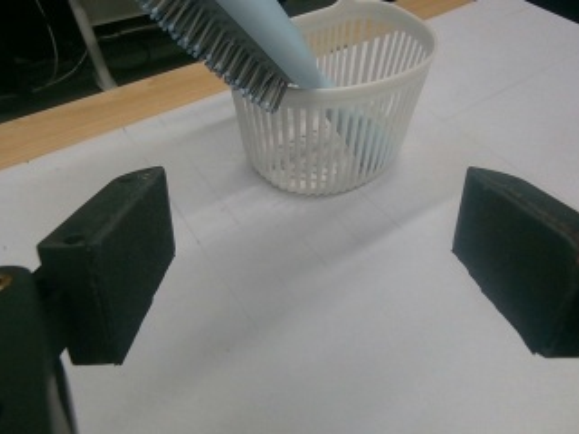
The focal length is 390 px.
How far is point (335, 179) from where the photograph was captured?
0.276m

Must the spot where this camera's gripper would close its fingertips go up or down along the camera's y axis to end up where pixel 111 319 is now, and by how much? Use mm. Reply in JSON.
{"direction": "down", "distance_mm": 24}

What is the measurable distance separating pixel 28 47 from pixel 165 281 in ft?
5.724

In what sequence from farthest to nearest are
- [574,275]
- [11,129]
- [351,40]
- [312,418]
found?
[11,129] > [351,40] > [312,418] > [574,275]

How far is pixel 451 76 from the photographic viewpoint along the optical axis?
1.298ft

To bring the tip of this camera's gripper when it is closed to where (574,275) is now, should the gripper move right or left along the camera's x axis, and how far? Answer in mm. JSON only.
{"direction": "right", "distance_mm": 45}

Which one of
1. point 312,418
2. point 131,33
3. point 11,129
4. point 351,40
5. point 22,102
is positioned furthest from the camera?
point 131,33

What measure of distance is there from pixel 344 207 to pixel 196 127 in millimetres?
153

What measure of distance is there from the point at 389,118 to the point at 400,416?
0.173 meters

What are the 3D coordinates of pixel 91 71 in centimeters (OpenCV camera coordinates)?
(-81.8, -60.2, 162.7)

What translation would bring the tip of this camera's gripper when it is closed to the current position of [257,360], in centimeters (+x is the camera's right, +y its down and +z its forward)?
(-2.3, 8.3, 10.6)

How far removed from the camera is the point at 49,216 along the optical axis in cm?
28.0

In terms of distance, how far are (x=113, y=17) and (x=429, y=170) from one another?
4.906 ft

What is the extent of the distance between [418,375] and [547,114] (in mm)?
288

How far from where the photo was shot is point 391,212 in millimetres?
281

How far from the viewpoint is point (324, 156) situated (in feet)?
0.836

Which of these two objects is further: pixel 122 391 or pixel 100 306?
pixel 122 391

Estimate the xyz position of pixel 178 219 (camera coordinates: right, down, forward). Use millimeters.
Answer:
(-78, 2, 278)

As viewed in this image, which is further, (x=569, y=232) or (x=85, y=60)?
(x=85, y=60)

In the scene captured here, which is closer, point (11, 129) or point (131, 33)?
point (11, 129)

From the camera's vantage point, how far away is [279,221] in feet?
0.906

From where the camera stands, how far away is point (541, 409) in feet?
0.646

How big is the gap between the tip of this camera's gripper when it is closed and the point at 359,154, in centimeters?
16.5

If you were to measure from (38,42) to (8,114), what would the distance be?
0.307 m

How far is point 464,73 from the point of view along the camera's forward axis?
1.313 ft

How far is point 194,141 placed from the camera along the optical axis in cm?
33.1

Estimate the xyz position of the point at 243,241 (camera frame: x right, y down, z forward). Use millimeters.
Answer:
(-31, 16, 265)
